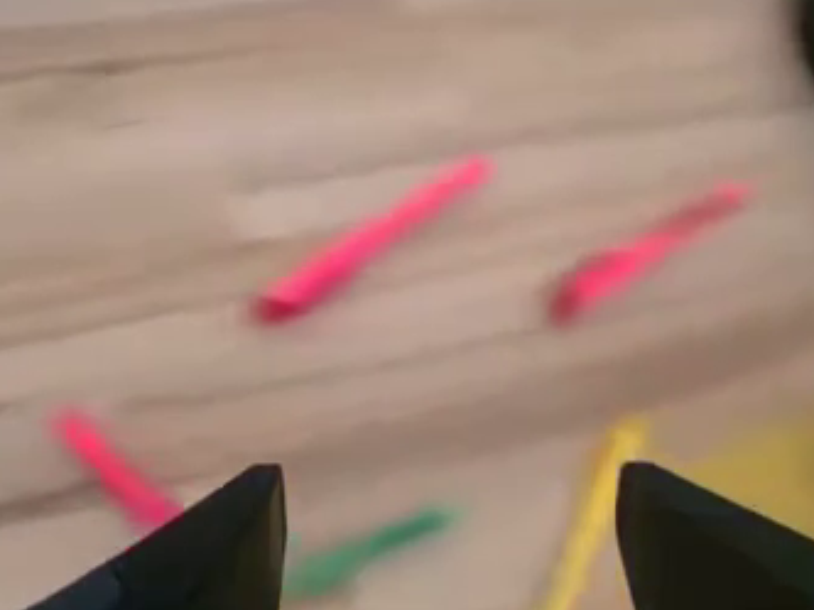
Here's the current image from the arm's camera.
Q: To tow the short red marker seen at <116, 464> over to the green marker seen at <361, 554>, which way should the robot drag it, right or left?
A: right
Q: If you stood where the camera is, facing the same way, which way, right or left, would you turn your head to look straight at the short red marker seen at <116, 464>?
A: left
